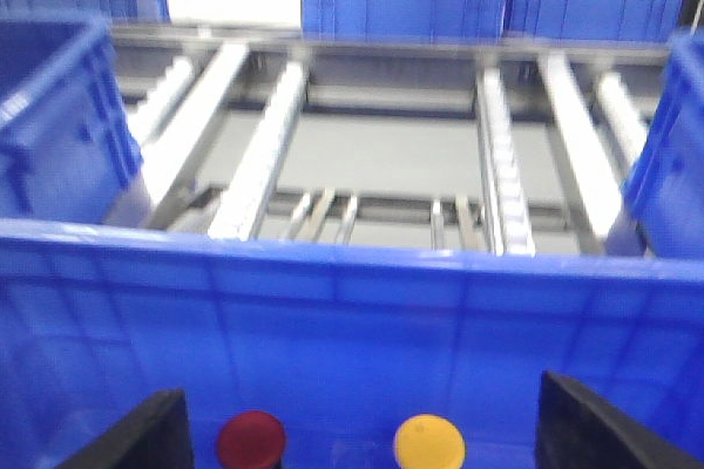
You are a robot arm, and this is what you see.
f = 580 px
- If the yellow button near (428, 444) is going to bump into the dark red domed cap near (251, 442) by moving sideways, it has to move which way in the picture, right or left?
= left
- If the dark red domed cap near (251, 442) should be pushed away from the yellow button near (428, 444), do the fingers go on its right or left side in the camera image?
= right
